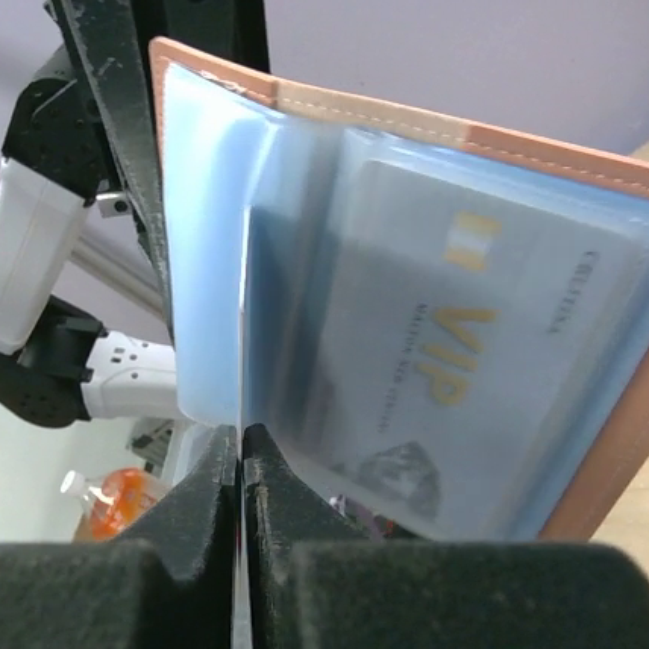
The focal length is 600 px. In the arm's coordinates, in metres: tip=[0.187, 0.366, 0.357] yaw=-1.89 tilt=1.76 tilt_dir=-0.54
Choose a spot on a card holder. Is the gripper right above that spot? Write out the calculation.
Card holder: at (438, 322)
Spot straight below the gripper: (333, 493)
Error right in the image ~ 0.052 m
Error up in the image ~ -0.003 m
Image right, in the arm's axes = (cos(yaw), sin(yaw)) = (cos(-1.89), sin(-1.89)) = (-0.314, -0.949)
Image up, in the arm's axes = (-sin(yaw), cos(yaw)) = (0.949, -0.314)
Move = error right * image right + error up * image up = 0.052 * (-0.314, -0.949) + (-0.003) * (0.949, -0.314) = (-0.019, -0.048) m
Goal = tip + move = (0.187, 0.366) + (-0.019, -0.048) = (0.168, 0.318) m
Length of the move = sqrt((-0.019)**2 + (-0.048)**2) = 0.052 m
Lined up (within 0.02 m)? 0.052 >= 0.02, so no
